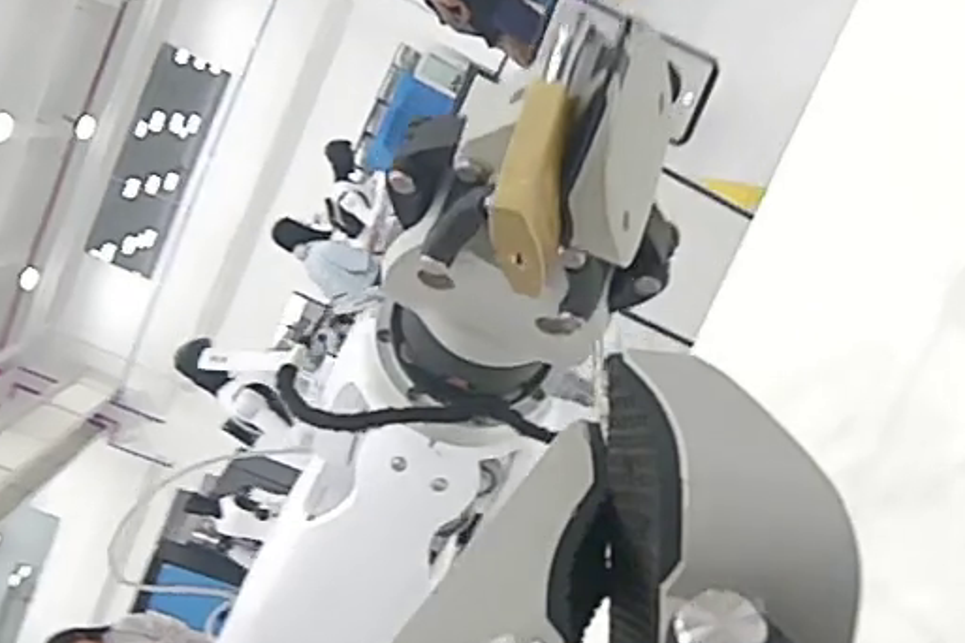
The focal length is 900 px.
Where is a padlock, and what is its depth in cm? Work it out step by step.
Position in the image: (535, 194)
Endpoints: (519, 292), (539, 77)
Size in the image = √((539 − 519)² + (292 − 77)²) = 216 px
Actual size ≈ 5.0 cm
Distance from the camera = focal length × actual size / size in the image = 900 × 5.0 / 216 = 20.8 cm
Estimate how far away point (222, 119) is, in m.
6.128
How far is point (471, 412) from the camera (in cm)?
33.9
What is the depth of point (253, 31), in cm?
606.5
